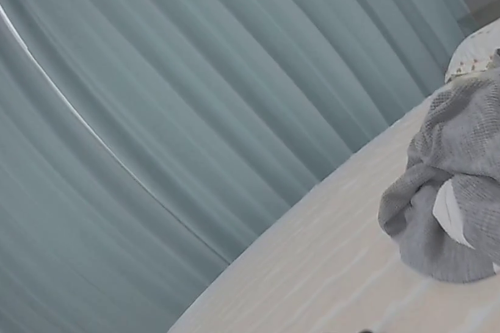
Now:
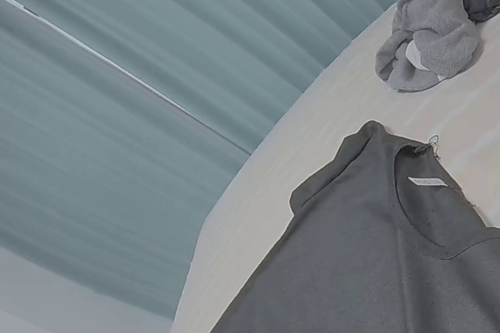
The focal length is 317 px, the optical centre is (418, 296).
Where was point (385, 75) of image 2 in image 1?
[393, 230]
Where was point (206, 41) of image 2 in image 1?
[196, 132]
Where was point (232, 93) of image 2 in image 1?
[217, 194]
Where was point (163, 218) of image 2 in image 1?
[127, 313]
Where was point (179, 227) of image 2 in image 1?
[143, 326]
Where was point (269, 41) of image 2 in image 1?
[263, 143]
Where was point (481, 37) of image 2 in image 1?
out of view
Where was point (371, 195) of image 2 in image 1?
out of view
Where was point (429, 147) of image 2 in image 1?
out of view
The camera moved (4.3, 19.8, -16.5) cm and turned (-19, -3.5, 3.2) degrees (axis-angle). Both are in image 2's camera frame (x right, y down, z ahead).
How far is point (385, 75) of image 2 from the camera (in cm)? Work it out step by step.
Same point in image 1: (393, 230)
Lens distortion: too large to triangulate
Depth by eye ≈ 49.4 cm
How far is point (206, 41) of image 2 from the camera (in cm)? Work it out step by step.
Same point in image 1: (196, 132)
Lens distortion: too large to triangulate
Depth by eye ≈ 102.4 cm
